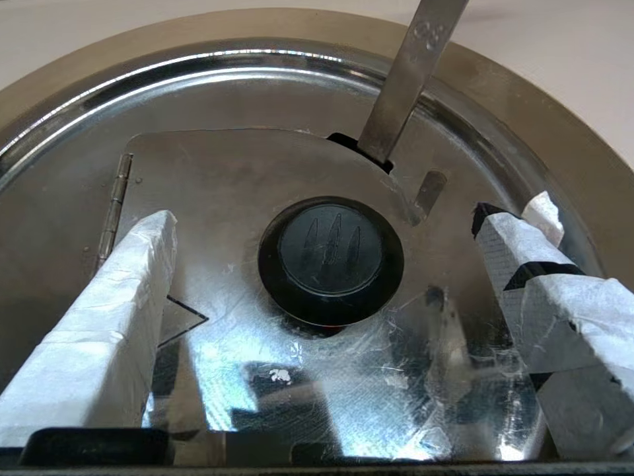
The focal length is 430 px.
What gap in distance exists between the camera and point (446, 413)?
0.407ft

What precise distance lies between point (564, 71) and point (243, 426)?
0.20 m

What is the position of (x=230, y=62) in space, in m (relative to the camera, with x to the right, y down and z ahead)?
(-0.040, -0.081, 0.193)

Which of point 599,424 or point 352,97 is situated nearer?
point 599,424

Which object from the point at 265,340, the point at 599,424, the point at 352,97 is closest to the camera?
the point at 599,424

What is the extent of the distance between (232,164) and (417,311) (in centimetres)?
8.9

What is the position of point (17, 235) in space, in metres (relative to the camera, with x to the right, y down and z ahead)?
(-0.112, -0.001, 0.152)

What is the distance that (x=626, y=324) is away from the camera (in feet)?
0.27

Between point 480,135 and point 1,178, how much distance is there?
190mm

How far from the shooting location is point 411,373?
0.13 m

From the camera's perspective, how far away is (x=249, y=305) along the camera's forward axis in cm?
13.9

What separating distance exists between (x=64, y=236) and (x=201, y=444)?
3.65 inches

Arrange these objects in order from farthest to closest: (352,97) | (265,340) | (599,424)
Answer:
(352,97), (265,340), (599,424)

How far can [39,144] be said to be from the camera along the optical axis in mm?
168

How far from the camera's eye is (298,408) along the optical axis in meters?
0.12

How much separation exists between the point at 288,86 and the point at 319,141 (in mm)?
37

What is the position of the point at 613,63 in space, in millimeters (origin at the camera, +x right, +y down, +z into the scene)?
(136, -80, 201)

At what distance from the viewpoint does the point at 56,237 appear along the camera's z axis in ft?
0.50

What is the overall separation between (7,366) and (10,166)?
8.0 centimetres

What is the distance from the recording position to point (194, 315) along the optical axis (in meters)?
0.14

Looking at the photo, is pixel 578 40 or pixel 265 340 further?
pixel 578 40

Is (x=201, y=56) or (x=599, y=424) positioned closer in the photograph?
(x=599, y=424)

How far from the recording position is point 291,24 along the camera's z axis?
205mm
